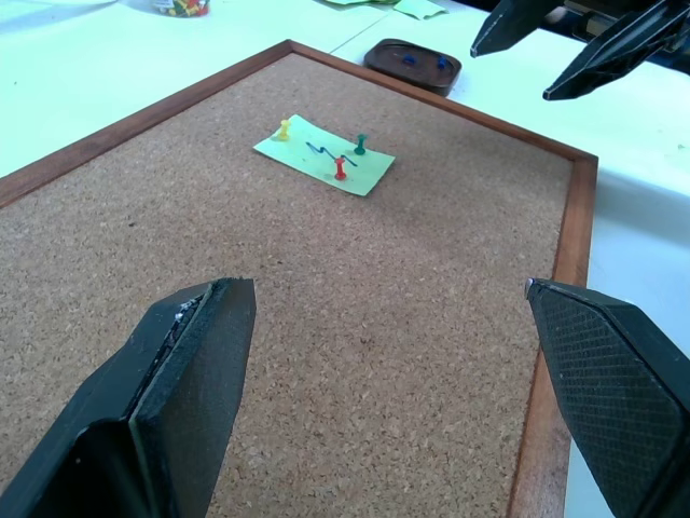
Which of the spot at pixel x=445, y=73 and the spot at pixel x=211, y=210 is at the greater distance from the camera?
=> The spot at pixel x=445, y=73
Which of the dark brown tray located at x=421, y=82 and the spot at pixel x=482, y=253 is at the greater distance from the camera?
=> The dark brown tray located at x=421, y=82
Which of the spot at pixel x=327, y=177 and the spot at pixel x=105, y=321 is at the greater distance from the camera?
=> The spot at pixel x=327, y=177
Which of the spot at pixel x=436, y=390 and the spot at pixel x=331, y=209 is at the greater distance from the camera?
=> The spot at pixel x=331, y=209
